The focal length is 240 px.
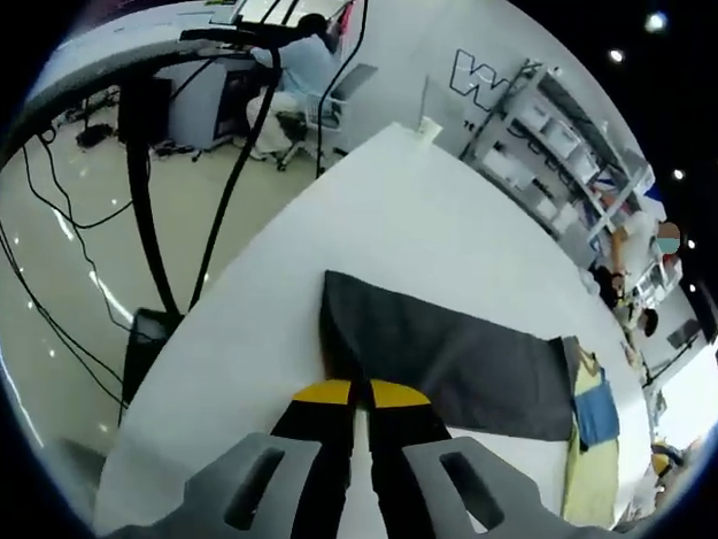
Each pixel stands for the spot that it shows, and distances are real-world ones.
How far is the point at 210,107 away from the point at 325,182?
1.680 m

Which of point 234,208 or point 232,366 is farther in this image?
point 234,208

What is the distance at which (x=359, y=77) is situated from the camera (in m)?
1.380

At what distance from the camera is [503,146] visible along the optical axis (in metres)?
1.950

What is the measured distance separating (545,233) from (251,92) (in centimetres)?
204.7

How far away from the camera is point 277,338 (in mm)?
129

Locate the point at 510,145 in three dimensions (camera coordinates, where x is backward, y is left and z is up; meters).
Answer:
(-1.918, -1.549, 1.286)

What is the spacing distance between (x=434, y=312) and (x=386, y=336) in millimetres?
57

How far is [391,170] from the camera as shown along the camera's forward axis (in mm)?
377

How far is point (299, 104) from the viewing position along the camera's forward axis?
4.378ft

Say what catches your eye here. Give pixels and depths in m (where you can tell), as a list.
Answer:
- garment (595, 412)
- yellow template (592, 478)
- white table (431, 214): 0.327 m

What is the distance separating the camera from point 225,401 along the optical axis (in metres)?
0.094

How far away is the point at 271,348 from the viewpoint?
0.406 feet

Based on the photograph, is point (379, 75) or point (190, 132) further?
point (379, 75)

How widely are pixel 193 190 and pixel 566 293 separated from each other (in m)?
1.803

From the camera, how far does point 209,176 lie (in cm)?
131.6

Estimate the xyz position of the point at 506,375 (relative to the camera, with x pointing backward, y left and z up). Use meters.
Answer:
(-0.176, -0.132, -0.095)

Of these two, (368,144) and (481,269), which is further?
(368,144)
